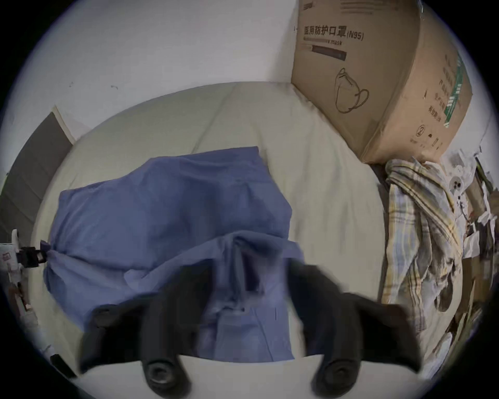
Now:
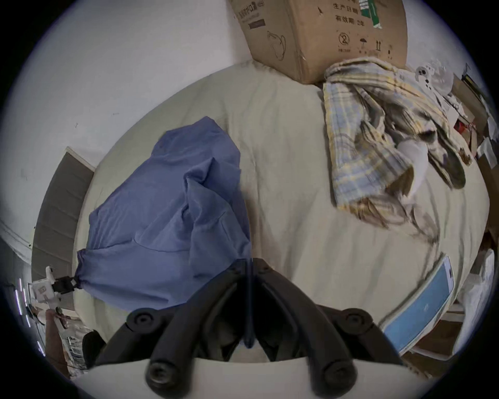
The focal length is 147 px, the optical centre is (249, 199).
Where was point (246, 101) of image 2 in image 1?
[301, 165]
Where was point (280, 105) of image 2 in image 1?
[345, 199]
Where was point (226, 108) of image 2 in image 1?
[271, 164]
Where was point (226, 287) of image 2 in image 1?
on the gripper
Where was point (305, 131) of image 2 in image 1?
[369, 261]
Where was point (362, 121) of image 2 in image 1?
[413, 259]
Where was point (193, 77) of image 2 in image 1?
[217, 77]
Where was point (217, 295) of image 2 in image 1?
on the gripper
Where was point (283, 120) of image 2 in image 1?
[351, 235]
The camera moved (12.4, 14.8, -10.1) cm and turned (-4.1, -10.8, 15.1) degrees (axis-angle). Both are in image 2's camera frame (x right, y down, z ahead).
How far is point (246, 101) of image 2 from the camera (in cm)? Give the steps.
Match in image 1: (301, 165)
Lens distortion: too large to triangulate
Estimated depth ~ 32.7 cm
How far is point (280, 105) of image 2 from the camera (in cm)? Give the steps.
Match in image 1: (345, 199)
Lens distortion: too large to triangulate
Estimated depth ~ 28.0 cm
